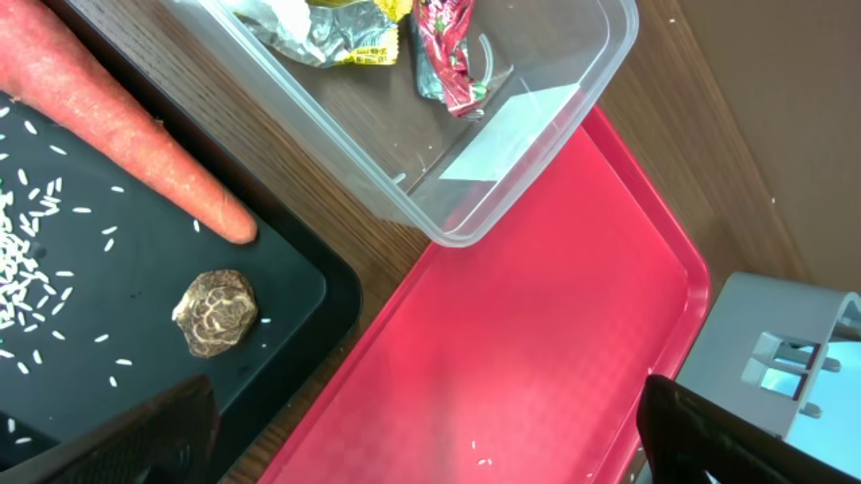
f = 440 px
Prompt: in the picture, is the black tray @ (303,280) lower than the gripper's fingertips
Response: no

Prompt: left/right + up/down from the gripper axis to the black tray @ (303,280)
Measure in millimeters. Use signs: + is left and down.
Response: 78, 65

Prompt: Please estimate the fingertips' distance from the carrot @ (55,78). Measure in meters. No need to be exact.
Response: 0.20

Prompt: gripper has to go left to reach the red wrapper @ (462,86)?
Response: no

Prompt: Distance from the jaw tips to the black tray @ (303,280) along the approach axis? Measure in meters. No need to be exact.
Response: 0.16

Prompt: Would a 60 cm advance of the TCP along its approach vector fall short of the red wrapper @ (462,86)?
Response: no

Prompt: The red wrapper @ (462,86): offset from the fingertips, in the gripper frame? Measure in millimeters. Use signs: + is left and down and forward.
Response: -20, -39, 226

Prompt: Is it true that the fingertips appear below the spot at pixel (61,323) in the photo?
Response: yes

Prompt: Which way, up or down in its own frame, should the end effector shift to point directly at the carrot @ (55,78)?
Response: up

